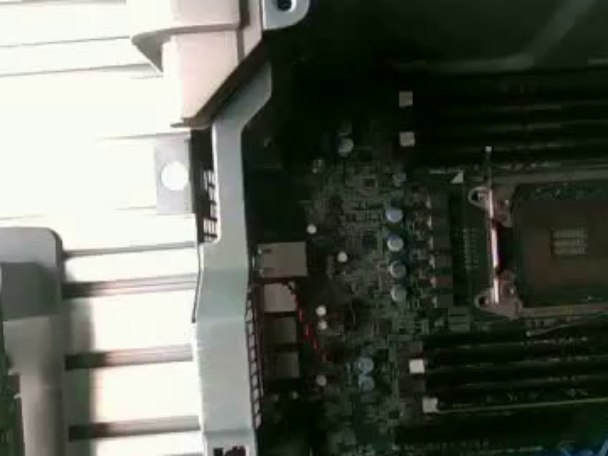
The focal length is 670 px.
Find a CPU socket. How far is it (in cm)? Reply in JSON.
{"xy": [565, 229], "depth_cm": 35.2}
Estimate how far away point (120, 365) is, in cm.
36.8
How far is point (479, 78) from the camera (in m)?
0.345
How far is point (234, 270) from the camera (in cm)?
21.6
